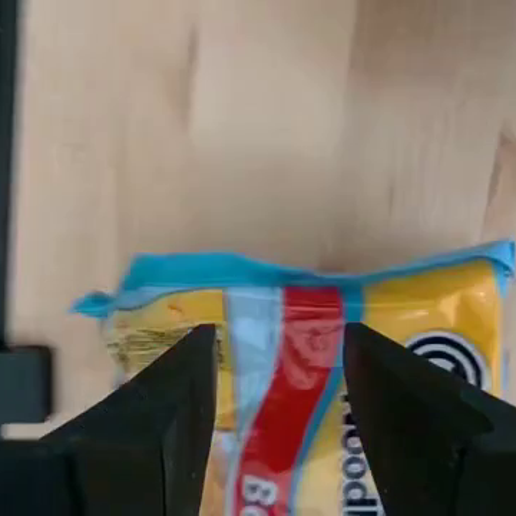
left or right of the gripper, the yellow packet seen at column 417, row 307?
Right.

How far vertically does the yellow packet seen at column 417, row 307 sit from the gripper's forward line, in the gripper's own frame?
Up: 0.9cm.

